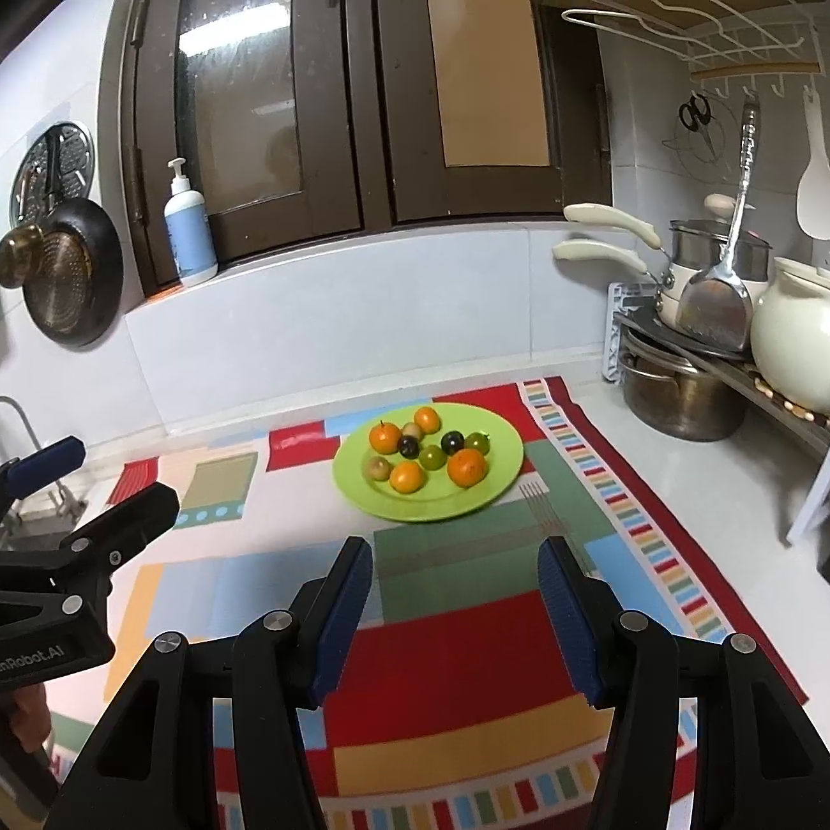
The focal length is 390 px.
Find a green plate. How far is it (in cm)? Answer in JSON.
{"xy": [440, 500], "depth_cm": 39.4}
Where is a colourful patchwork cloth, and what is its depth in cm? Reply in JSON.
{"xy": [454, 719], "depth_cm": 21.8}
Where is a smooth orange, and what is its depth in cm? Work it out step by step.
Pixel: (468, 468)
Edges: (449, 476), (485, 458)
Span in the image = sqrt((485 - 449)^2 + (476 - 458)^2) = 40 px
True span: about 4.1 cm
Distance = focal length * true span / span in the image = 390 * 4.1 / 40 = 40.0 cm
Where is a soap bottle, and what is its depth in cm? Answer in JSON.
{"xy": [195, 257], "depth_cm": 39.3}
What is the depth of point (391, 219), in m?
0.483
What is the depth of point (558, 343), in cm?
57.2
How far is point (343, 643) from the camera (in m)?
0.083
